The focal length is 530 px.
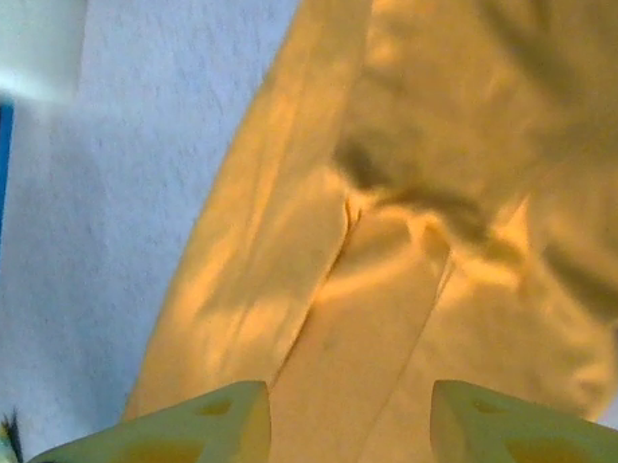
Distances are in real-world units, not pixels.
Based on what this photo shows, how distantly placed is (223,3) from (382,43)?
15.6cm

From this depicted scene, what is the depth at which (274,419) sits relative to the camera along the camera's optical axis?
30.5 centimetres

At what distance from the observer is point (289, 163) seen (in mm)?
303

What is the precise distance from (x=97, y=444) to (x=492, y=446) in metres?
0.051

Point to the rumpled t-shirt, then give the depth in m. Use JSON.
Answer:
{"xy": [448, 126], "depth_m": 0.227}

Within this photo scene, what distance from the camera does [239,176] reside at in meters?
0.331

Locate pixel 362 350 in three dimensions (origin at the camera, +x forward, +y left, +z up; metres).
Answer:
(0.265, -0.027, -0.060)

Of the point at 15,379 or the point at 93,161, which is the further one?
the point at 15,379

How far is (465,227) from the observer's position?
0.222 metres

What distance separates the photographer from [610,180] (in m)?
0.187

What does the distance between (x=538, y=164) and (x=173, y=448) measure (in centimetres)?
17.9

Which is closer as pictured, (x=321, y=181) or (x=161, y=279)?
(x=321, y=181)

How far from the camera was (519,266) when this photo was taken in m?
0.206

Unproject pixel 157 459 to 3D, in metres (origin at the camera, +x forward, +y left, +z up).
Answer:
(0.075, 0.021, -0.031)

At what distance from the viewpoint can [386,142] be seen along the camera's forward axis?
9.83 inches

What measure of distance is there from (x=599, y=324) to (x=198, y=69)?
301 millimetres

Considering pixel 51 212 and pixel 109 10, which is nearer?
pixel 109 10

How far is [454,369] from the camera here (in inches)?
8.98
